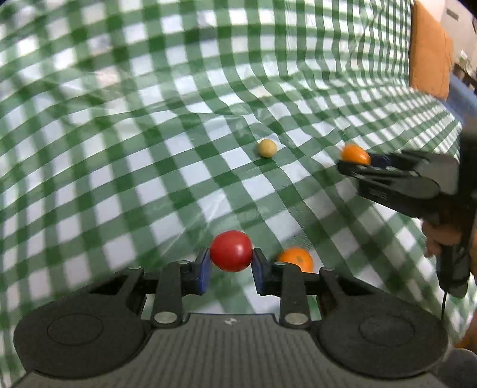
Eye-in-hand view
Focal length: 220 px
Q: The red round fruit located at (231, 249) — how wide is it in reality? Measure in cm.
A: 2.7 centimeters.
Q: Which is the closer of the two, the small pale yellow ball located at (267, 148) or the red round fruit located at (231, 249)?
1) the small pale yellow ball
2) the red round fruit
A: 2
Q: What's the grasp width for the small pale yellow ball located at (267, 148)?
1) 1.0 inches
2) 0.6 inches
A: 1
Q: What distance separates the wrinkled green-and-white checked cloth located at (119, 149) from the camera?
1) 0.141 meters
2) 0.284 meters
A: 2
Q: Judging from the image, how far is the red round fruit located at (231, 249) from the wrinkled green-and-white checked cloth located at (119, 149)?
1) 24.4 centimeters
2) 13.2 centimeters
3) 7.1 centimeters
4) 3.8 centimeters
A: 1
